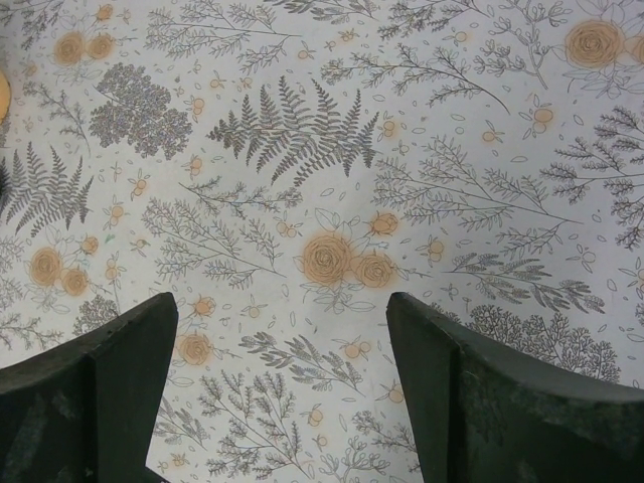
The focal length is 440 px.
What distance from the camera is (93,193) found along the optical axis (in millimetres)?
420

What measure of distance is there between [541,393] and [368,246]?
29.9cm

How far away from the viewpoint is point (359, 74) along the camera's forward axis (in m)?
0.385

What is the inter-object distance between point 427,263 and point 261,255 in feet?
0.456

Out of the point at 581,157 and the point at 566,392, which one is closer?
the point at 566,392

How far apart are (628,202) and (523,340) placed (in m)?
0.125

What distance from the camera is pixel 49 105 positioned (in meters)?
0.445

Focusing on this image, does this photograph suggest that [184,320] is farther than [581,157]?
Yes

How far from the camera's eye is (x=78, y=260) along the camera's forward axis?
413 mm

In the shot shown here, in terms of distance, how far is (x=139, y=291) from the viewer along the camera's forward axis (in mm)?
397

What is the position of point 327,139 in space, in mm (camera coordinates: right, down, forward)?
(4, -89, 382)

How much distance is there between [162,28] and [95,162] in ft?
0.501

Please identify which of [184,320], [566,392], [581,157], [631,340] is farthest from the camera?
[184,320]

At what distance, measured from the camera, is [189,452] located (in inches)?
14.45

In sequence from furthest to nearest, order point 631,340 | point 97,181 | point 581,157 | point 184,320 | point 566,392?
point 97,181 → point 184,320 → point 581,157 → point 631,340 → point 566,392

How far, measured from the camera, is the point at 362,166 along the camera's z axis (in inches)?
14.71

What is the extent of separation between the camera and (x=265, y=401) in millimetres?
362

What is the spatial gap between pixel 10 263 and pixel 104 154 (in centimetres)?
15.4

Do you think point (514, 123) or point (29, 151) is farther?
point (29, 151)

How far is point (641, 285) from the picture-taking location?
32.5 cm

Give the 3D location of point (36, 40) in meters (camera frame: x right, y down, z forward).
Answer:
(-0.320, -0.226, 0.461)

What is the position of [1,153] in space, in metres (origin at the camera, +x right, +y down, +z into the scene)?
(-0.355, -0.098, 0.450)

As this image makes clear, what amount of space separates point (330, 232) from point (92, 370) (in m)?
0.296
